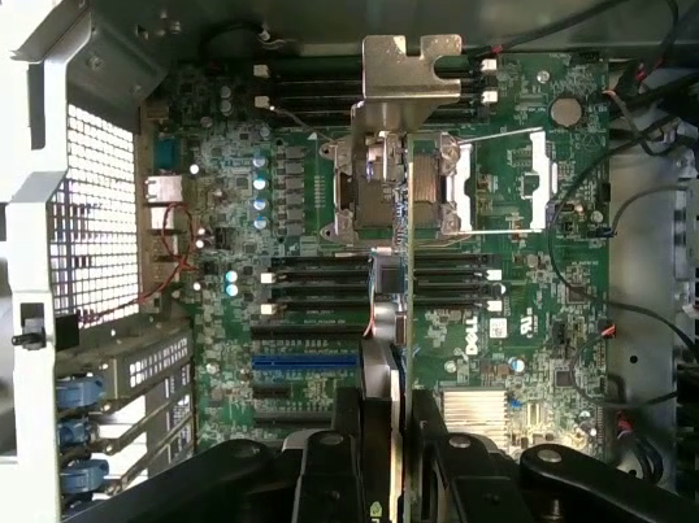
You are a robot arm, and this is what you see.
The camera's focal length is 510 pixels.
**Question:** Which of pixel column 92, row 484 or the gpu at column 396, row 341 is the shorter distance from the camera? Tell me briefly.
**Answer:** That would be the gpu at column 396, row 341.

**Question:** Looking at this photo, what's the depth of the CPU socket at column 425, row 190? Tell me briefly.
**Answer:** Approximately 13.5 in.

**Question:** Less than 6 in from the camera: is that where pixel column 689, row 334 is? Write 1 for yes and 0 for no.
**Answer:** 0

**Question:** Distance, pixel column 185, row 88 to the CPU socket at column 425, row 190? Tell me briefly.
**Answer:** Roughly 7.0 in.

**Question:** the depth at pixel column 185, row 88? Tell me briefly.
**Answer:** Somewhere near 13.7 in.

